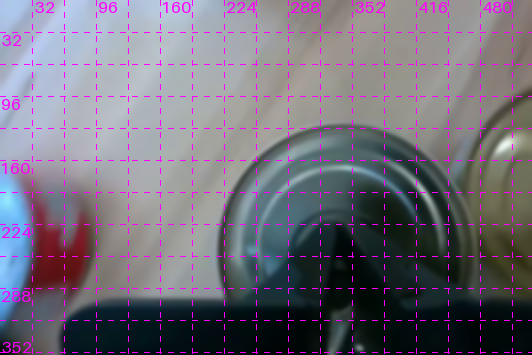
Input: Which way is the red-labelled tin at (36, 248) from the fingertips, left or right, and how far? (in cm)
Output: left 13.5 cm
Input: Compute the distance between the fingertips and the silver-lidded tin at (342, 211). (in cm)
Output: about 1.4 cm
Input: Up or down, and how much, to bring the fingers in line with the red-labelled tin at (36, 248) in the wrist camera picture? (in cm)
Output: down 2.2 cm
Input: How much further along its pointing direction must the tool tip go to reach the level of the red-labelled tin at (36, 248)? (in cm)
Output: about 2.6 cm
